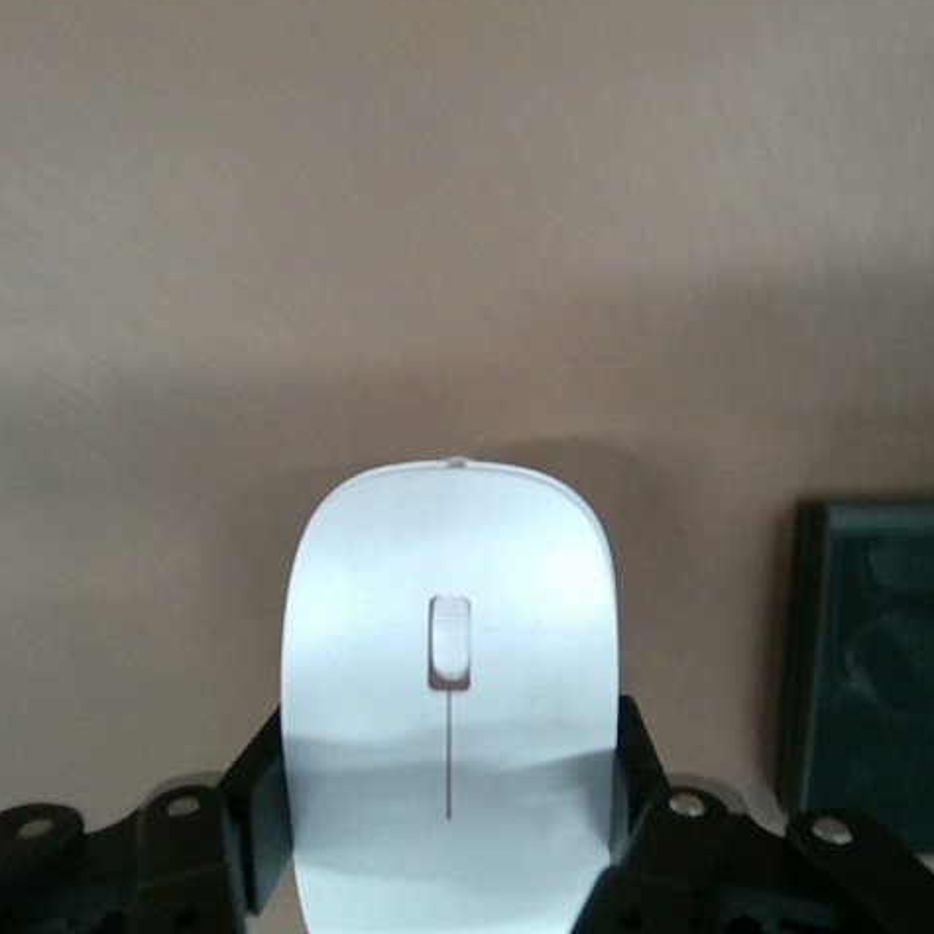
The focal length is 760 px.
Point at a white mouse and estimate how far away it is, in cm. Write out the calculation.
Location: (449, 657)
Endpoints: (282, 697), (616, 697)
Apparent size = 616 - 282 = 334 px
Actual size: about 5.4 cm
Distance from the camera = focal length * actual size / apparent size = 760 * 5.4 / 334 = 12.3 cm
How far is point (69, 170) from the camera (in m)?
0.154
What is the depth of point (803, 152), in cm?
15.6
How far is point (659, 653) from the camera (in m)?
0.178
